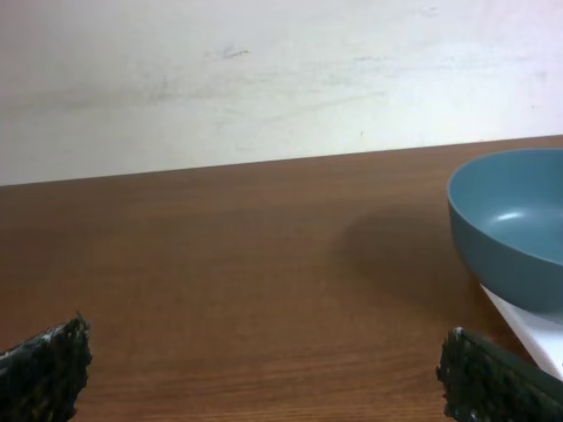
1. Would the gripper's fingertips be past the bowl at (548, 204) after a 5 inches push forward? True or false?
False.
2. Looking at this shot, are the fingertips on the right side of the bowl at (548, 204)? True or false?
False.
